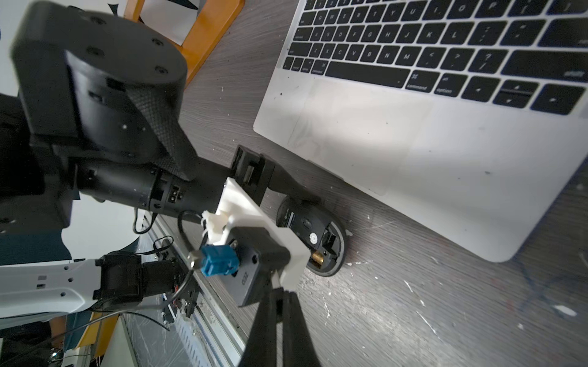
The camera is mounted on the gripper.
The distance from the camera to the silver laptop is 15.6 centimetres.
